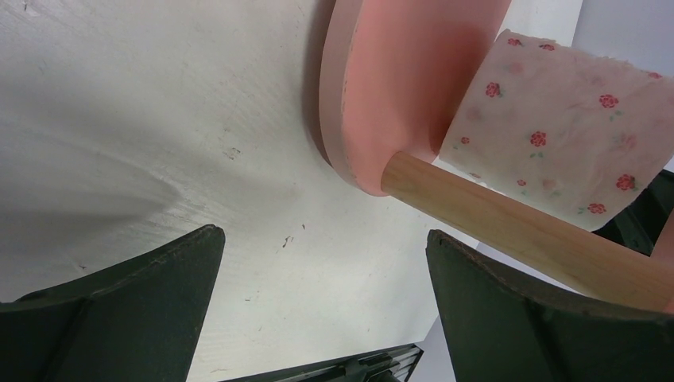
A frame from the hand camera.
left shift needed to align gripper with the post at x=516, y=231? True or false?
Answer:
False.
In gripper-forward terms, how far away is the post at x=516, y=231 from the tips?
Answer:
Something like 0.016 m.
